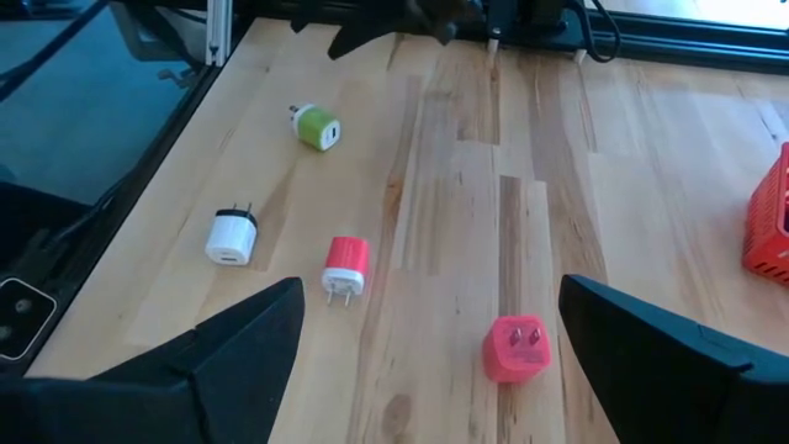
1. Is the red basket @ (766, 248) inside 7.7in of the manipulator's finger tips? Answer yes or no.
no
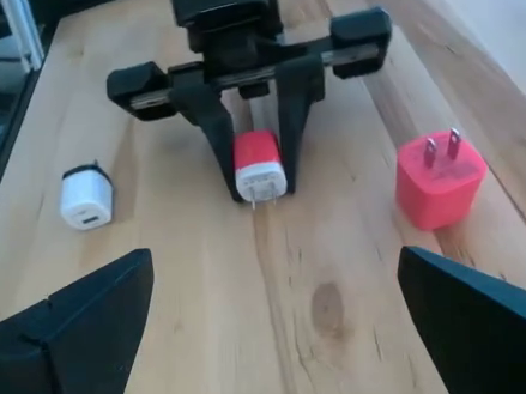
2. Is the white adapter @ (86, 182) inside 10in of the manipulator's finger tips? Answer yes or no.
yes
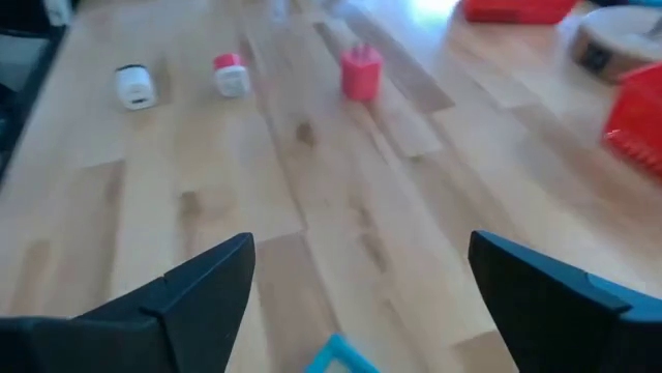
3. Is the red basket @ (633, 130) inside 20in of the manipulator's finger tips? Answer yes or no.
yes
